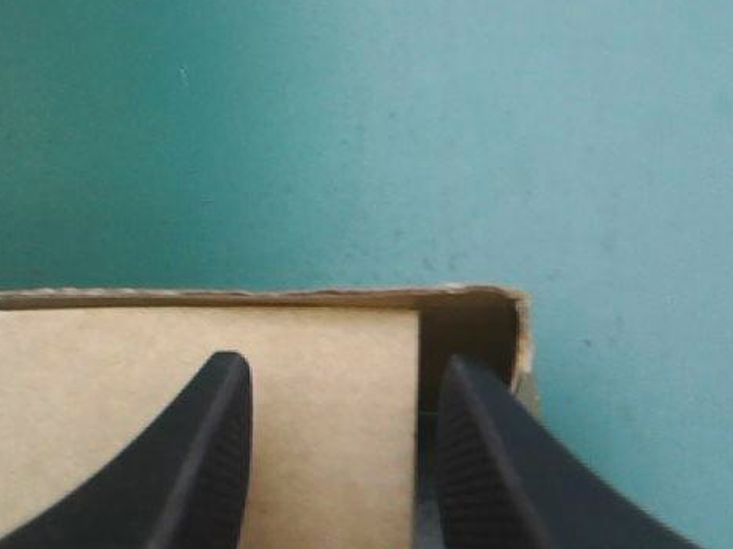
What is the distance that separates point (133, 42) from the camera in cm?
37.2

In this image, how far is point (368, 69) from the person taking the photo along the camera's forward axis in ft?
1.127

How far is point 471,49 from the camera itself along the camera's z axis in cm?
33.4

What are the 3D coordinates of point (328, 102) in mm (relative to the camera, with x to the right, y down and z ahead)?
(-17, -78, 345)

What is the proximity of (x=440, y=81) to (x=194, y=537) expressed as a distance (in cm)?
28.0

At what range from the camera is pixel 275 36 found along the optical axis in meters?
0.356

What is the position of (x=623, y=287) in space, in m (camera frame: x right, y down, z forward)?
(0.099, 0.005, 0.306)

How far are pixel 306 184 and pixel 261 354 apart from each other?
0.678 ft

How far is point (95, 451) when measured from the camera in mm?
139

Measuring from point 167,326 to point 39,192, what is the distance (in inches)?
10.15

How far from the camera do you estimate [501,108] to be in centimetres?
32.7

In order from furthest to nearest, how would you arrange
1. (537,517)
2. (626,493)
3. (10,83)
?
(10,83)
(626,493)
(537,517)

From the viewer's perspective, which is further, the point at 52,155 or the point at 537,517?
the point at 52,155

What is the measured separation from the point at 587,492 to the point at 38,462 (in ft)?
0.327

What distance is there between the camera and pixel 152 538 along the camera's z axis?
0.072 meters

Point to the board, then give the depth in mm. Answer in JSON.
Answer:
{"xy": [152, 382], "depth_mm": 143}

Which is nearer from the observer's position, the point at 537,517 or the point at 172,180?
the point at 537,517

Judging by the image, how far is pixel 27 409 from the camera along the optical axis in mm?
146
